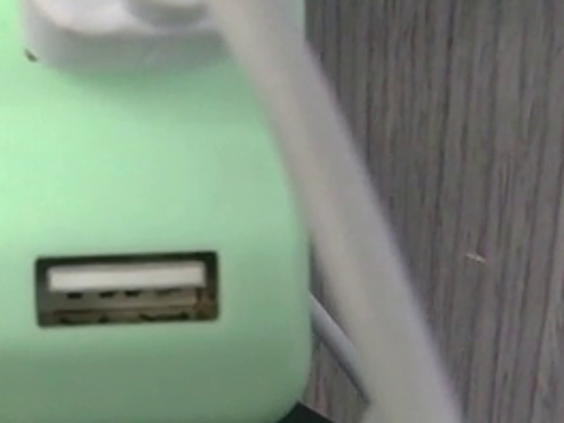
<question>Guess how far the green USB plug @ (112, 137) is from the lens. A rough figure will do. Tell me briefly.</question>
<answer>Roughly 6 centimeters.</answer>
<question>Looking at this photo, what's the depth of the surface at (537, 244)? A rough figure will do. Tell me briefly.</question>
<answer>17 centimeters from the camera.</answer>
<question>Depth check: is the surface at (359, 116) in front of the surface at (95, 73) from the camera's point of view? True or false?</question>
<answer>False.</answer>
